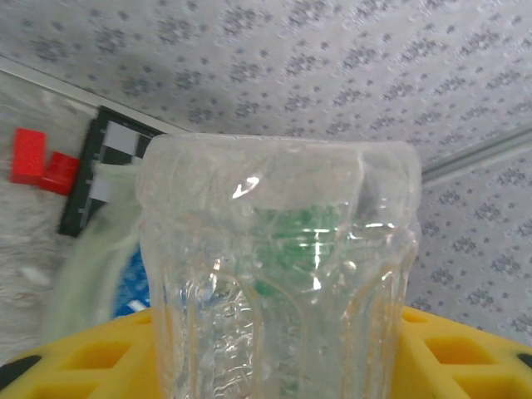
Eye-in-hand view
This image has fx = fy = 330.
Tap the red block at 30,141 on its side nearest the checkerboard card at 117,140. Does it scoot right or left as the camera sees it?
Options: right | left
left

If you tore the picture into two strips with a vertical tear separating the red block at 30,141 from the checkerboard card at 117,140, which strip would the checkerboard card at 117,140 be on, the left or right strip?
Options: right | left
right

